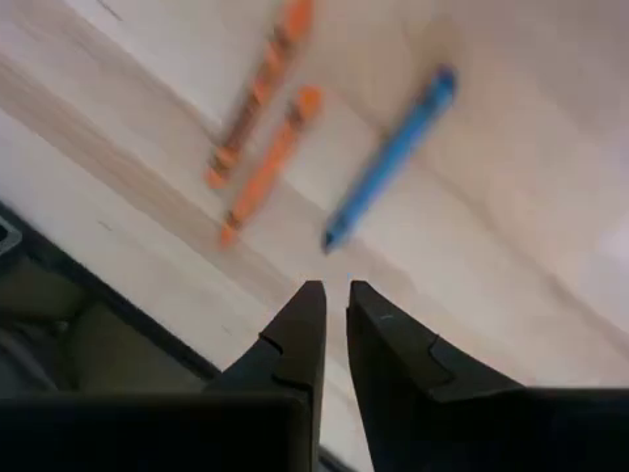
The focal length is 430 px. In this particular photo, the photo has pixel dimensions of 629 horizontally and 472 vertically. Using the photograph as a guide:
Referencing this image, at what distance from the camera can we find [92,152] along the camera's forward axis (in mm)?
215

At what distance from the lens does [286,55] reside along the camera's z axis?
16.0 centimetres

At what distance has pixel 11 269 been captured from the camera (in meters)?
0.245

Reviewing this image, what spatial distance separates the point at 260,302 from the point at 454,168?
122 millimetres

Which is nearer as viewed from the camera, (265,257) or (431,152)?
(431,152)

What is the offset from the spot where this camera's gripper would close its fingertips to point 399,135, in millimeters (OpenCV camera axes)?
(25, -56, 53)

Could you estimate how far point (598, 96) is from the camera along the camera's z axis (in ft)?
0.456

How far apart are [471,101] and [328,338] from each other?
0.136 m

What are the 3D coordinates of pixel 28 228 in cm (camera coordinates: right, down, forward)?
(-17.6, -0.4, 25.4)

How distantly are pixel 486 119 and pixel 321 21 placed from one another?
0.069 meters

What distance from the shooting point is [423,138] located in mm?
162

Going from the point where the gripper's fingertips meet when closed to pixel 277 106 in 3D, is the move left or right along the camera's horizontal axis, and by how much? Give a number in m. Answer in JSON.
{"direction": "left", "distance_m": 0.023}

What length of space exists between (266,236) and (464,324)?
0.331 ft

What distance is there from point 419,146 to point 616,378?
13.4 cm

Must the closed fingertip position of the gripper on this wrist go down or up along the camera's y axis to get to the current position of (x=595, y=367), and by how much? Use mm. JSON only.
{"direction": "down", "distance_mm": 40}

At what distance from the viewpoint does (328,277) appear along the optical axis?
208 millimetres

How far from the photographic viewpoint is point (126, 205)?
0.225m

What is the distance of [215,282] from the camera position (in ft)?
0.764

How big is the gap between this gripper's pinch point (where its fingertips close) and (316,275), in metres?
0.100

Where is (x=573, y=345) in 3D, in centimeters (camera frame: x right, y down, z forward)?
(11.2, 4.7, 18.6)

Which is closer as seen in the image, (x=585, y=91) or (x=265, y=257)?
(x=585, y=91)

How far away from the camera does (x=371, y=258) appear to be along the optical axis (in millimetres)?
196

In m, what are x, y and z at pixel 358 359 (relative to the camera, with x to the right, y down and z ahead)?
(0.009, 0.027, 0.092)

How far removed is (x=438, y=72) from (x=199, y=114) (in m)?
0.101

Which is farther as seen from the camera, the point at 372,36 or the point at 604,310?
the point at 604,310

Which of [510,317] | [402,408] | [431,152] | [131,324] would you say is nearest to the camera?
[402,408]

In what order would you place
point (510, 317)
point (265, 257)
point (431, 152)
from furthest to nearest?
point (265, 257), point (510, 317), point (431, 152)
